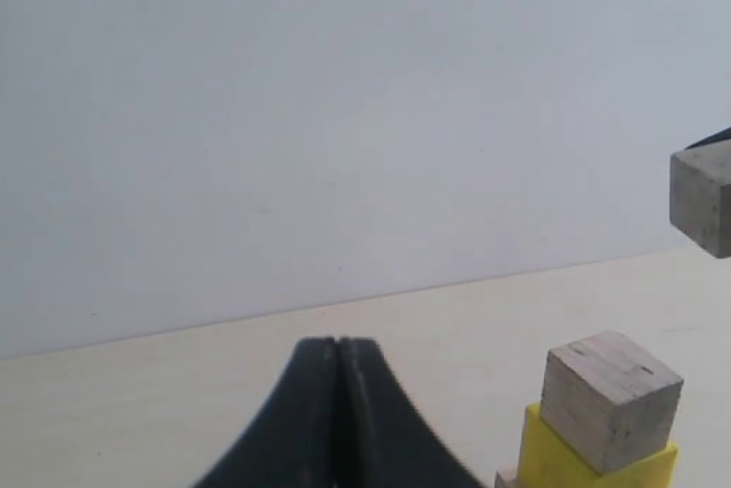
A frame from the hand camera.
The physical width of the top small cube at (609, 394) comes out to 7.5 cm.
